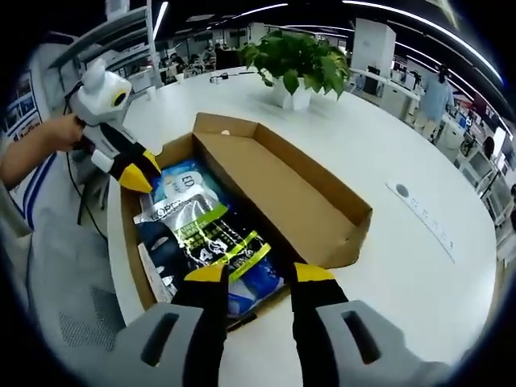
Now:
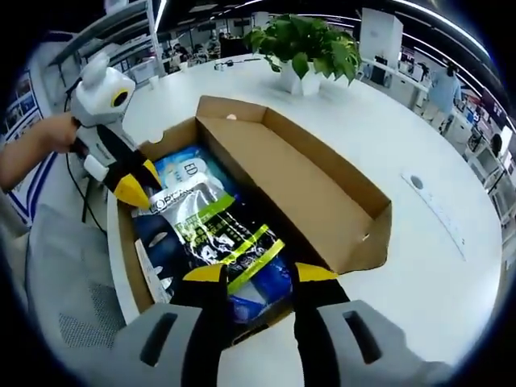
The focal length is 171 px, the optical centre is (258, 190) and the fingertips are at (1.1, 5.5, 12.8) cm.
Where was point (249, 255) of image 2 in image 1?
[240, 257]
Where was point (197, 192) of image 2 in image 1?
[194, 202]
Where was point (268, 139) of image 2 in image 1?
[259, 153]
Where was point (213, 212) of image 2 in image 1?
[208, 220]
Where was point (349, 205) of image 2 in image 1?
[332, 213]
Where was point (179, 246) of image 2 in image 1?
[179, 249]
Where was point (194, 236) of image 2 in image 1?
[192, 240]
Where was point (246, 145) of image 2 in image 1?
[238, 160]
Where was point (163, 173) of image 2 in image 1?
[162, 184]
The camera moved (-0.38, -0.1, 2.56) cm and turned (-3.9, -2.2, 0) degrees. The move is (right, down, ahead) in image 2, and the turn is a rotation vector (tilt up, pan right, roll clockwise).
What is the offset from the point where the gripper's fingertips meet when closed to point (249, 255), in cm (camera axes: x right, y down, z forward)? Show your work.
Same point in image 1: (240, 257)
Lens distortion: small
With the camera's turn undone = (240, 257) rotated by (3.9, 2.2, 0) degrees = (247, 244)
Parallax in y = 244 - 255 = -11 px
Pixels from centre = 244 - 190 = 54 px
Depth = (focal length * move down - pixels from centre * move ahead) / parallax = (171 * (-0.1) - 54 * 2.56) / (-11) = (-17.1 - 138.24) / (-11) = -155.34 / (-11) = 14.1 cm
Right of the camera ~ -0.8 cm
Down from the camera ~ 5.7 cm
Offset = (right, down, depth) - fingertips = (-0.8, 5.7, 14.1) - (1.1, 5.5, 12.8) = (-1.9, 0.2, 1.3) cm
Would closing now pinch that exact spot? maybe
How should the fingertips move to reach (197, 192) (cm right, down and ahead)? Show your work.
Same point in image 1: (194, 202)
Lens distortion: small
With the camera's turn undone = (194, 202) rotated by (3.9, 2.2, 0) degrees = (202, 190)
Parallax in x = 202 - 197 = 5 px, too small to triangulate
Depth ~ 20.8 cm
Right of the camera ~ -7.9 cm
Down from the camera ~ 0.2 cm
Offset = (right, down, depth) - fingertips = (-7.9, 0.2, 20.8) - (1.1, 5.5, 12.8) = (-9.0, -5.3, 8.0) cm
Would closing now pinch that exact spot? no
